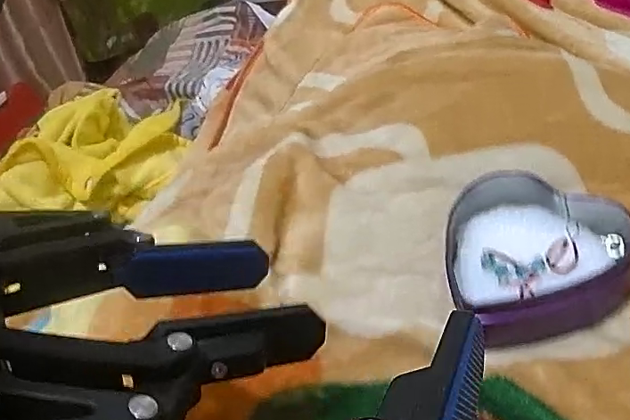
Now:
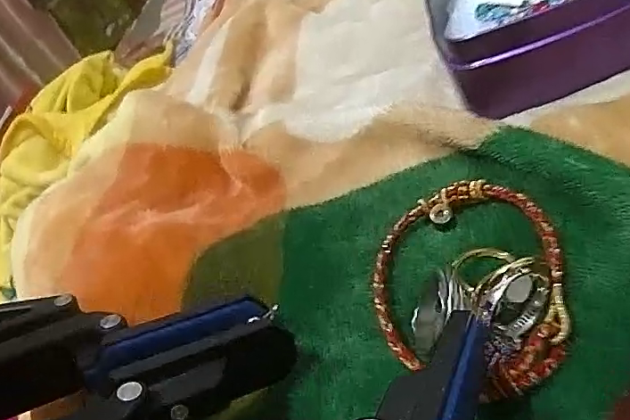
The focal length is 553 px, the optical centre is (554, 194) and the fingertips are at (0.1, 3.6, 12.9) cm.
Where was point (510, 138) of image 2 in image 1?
[498, 384]
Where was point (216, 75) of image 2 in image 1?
[252, 224]
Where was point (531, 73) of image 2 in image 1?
[516, 329]
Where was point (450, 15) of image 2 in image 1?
[459, 249]
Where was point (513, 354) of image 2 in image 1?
out of view
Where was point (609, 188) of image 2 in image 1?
out of view
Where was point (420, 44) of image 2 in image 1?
[430, 257]
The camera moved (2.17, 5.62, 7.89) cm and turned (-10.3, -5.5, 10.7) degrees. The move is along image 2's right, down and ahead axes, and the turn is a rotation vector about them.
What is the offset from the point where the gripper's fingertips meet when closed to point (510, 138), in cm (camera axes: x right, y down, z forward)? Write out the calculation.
Same point in image 1: (498, 384)
Lens distortion: too large to triangulate
Depth by eye ≈ 15.8 cm
Right of the camera = (x - centre x) × depth / focal length = (510 - 554) × 15.8 / 553 = -1.3 cm
Down from the camera = (y - centre y) × depth / focal length = (138 - 194) × 15.8 / 553 = -1.6 cm
Offset = (right, down, depth) - fingertips = (-1.3, -1.6, 15.8) - (0.1, 3.6, 12.9) = (-1.4, -5.2, 2.9) cm
If I closed now, would that point be between the fingertips? no
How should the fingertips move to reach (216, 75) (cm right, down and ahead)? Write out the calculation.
Same point in image 1: (252, 224)
Lens distortion: too large to triangulate
Depth by eye ≈ 25.1 cm
Right of the camera ≈ -18.1 cm
Down from the camera ≈ -6.4 cm
Offset = (right, down, depth) - fingertips = (-18.1, -6.4, 25.1) - (0.1, 3.6, 12.9) = (-18.2, -10.0, 12.2) cm
If I closed now, would that point be between the fingertips? no
